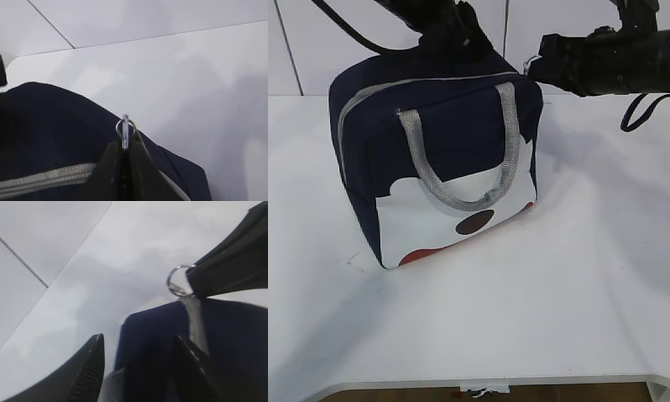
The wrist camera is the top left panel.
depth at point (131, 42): 500 mm
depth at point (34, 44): 665 mm
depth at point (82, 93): 500 mm
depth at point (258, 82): 324 mm
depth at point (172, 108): 371 mm
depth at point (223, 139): 310 mm
